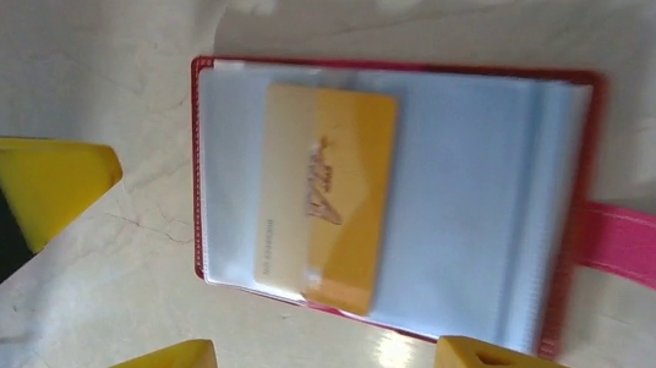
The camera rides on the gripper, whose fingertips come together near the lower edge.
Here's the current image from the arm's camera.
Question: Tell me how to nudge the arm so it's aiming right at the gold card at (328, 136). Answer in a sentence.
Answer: Lining up the fingers on the gold card at (328, 136) means moving them 0.3 cm right and 0.9 cm up.

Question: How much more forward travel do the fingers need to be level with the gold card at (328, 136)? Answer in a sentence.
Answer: The fingertips would draw level with the gold card at (328, 136) after a forward move of 10.1 cm.

